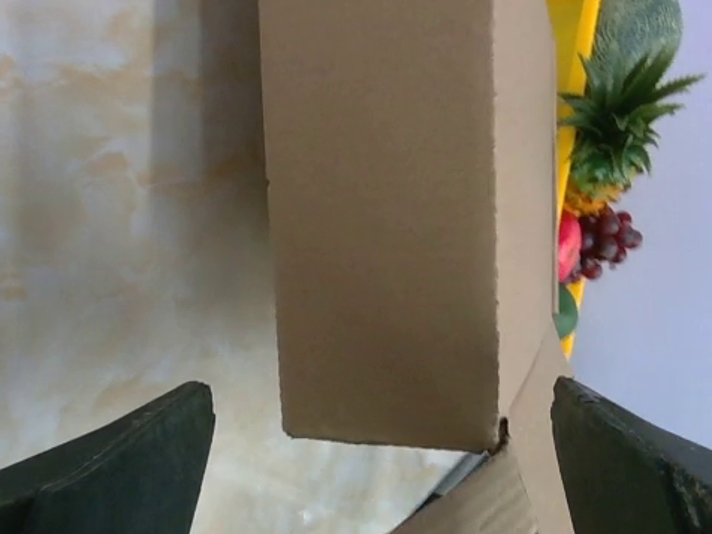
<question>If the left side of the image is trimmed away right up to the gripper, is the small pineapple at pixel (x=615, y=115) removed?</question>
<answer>no</answer>
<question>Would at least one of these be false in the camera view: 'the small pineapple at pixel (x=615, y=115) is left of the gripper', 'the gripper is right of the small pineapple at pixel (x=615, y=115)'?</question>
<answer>yes</answer>
